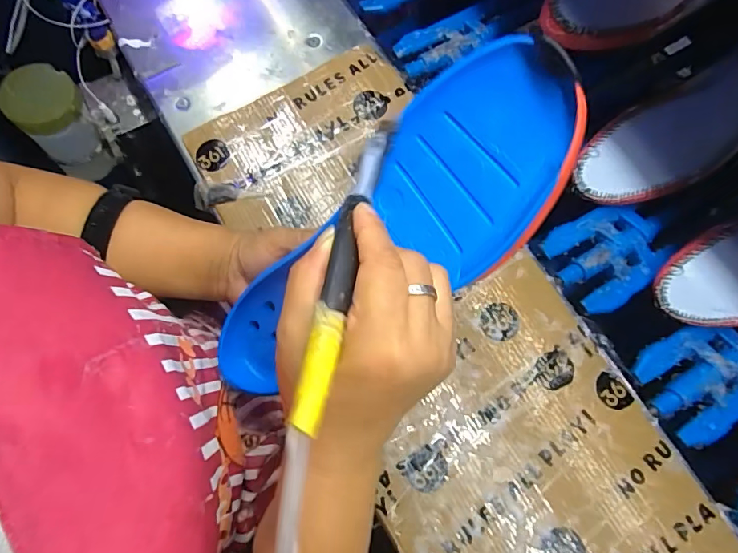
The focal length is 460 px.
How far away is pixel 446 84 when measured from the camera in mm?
253

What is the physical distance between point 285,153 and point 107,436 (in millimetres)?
326

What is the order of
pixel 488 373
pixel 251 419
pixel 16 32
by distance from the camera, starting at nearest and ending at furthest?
pixel 251 419, pixel 488 373, pixel 16 32

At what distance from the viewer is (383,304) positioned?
0.184 m

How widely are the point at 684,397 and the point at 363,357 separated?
395mm

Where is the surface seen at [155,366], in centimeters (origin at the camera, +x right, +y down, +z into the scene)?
(-11.2, 4.7, 23.5)

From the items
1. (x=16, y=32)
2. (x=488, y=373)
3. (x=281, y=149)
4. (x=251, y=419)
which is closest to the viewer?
(x=251, y=419)

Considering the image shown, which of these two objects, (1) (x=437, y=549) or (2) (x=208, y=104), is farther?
(2) (x=208, y=104)

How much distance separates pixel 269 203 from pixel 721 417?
465 mm

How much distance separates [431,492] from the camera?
0.375 m

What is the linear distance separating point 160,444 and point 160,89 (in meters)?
0.397

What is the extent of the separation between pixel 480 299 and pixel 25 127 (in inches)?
19.25

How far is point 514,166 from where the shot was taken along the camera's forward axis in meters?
0.253

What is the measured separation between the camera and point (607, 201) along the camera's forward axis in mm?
492

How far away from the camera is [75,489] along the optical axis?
0.573 feet

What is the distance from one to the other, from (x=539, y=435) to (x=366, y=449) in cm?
23.4

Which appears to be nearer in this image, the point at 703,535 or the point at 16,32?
the point at 703,535

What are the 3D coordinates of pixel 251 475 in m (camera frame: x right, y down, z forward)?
(-0.086, 0.146, 0.333)

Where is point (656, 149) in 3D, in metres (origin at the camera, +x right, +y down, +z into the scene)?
(0.281, -0.125, 0.472)

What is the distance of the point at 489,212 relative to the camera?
26.5cm

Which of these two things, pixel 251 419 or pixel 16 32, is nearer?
pixel 251 419

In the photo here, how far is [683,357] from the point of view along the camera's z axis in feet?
1.512

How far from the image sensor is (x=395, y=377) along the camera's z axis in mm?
182
